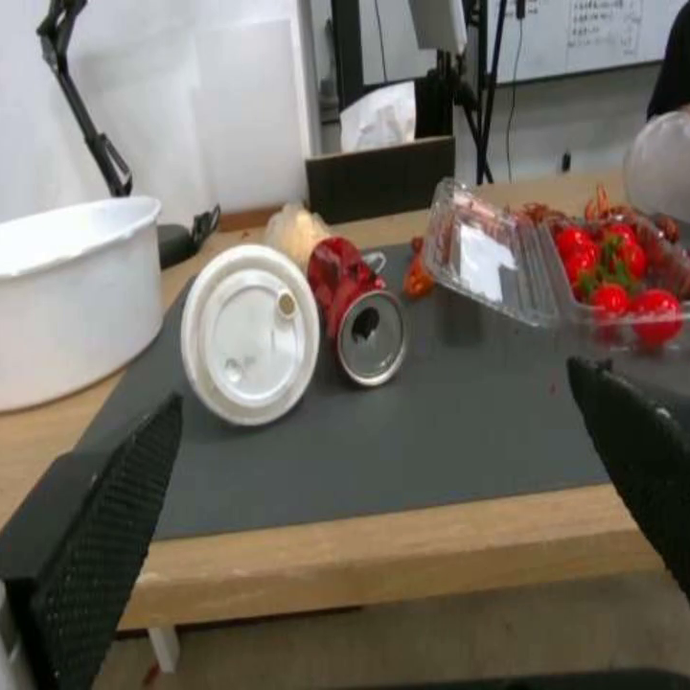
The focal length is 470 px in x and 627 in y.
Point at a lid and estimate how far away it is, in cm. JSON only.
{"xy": [248, 324], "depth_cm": 29.3}
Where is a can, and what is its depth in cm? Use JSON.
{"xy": [363, 317], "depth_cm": 32.7}
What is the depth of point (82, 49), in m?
0.746
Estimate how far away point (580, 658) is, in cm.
99.5
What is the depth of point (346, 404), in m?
0.321
